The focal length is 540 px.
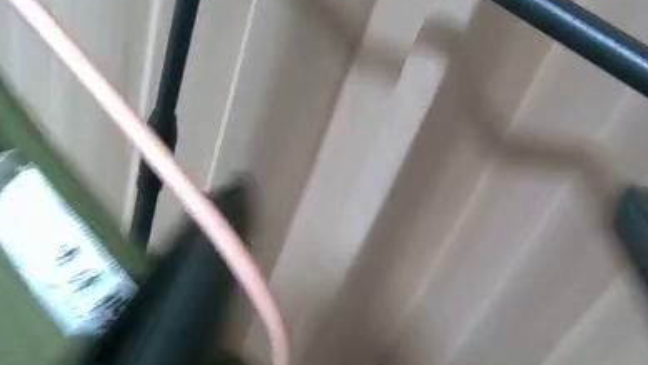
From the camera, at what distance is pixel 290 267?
689mm

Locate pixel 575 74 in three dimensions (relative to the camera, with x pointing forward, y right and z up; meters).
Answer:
(0.432, 0.210, 0.091)

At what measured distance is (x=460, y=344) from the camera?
605 mm

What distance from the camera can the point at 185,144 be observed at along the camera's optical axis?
0.778m

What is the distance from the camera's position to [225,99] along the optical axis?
72.4cm

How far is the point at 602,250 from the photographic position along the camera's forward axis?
471mm

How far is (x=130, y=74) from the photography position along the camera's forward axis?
794 mm

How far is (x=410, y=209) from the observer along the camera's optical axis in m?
0.564

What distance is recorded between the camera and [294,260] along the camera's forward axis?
0.685 m

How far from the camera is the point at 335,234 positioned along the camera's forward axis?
0.628 meters
